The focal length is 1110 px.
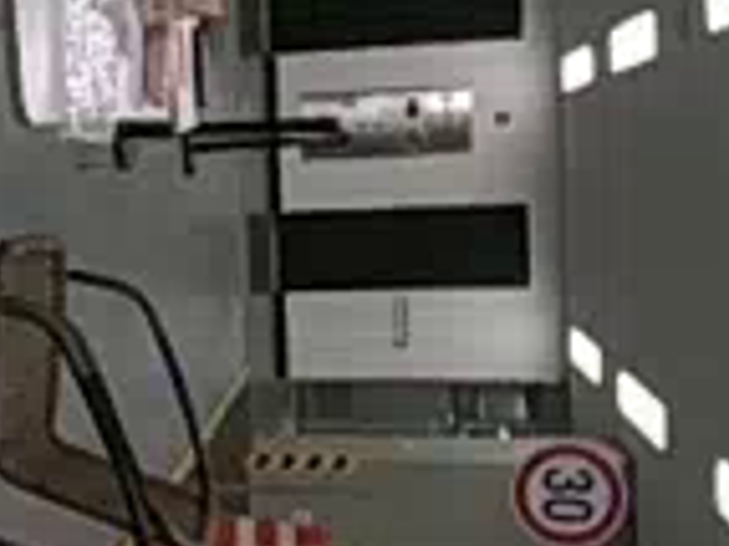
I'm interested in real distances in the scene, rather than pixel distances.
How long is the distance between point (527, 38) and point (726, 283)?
156.08 inches

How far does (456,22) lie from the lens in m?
9.184

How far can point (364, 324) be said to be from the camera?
9468 millimetres

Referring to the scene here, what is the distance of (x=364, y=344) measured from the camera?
9.483 m

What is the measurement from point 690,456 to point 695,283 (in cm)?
94.5

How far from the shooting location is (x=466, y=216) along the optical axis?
9411 mm

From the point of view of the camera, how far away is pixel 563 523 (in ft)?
16.108

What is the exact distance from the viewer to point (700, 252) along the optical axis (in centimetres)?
610.7

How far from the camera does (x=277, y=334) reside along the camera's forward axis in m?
9.454

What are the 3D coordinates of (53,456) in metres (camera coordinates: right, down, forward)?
(-0.566, 0.338, 1.968)

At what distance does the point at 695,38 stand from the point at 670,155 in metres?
0.773

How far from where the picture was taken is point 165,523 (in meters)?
1.851

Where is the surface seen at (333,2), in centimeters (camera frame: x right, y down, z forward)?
(-27.7, -220.0, 910.8)

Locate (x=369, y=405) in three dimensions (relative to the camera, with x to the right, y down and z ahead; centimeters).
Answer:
(-1.2, 110.6, 959.3)

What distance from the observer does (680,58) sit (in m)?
6.300
